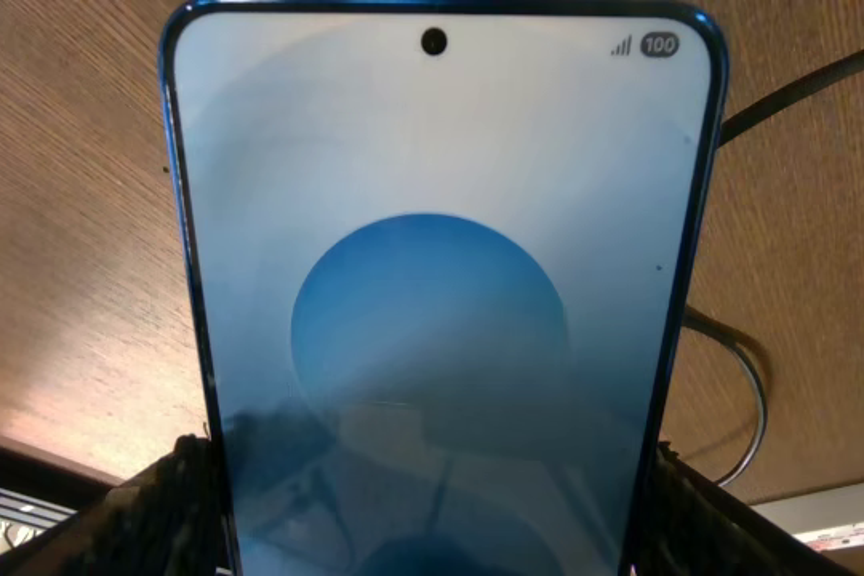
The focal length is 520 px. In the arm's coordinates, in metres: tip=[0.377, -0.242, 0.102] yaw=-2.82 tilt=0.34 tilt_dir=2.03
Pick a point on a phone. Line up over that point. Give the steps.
Phone: pixel (440, 154)
Where the gripper would land: (434, 473)
Gap right in the image: about 0.001 m
Gap up in the image: about 0.053 m
Image right, in the arm's axes = (cos(yaw), sin(yaw)) = (cos(-2.82), sin(-2.82)) = (-0.949, -0.316)
Image up, in the arm's axes = (-sin(yaw), cos(yaw)) = (0.316, -0.949)
Move = gap right * image right + gap up * image up = 0.001 * (-0.949, -0.316) + 0.053 * (0.316, -0.949) = (0.016, -0.051) m
Goal = tip + move = (0.377, -0.242) + (0.016, -0.051) = (0.393, -0.293) m
Distance to move = sqrt(0.016^2 + (-0.051)^2) = 0.053 m
Lined up before moving (within 0.02 m)? 0.053 >= 0.02, so no
